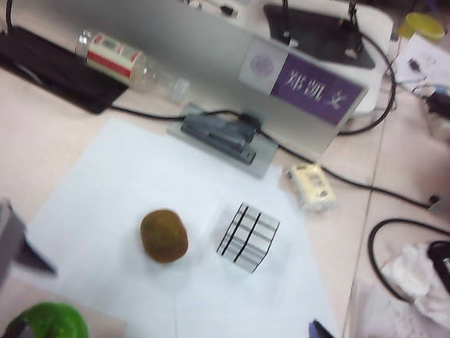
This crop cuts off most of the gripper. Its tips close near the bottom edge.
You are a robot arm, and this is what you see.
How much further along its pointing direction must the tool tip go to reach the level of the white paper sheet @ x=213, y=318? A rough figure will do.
23 cm.
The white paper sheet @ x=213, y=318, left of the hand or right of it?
Right.
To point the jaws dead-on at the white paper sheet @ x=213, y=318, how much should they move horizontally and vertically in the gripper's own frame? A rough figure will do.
2 cm right and 29 cm down.
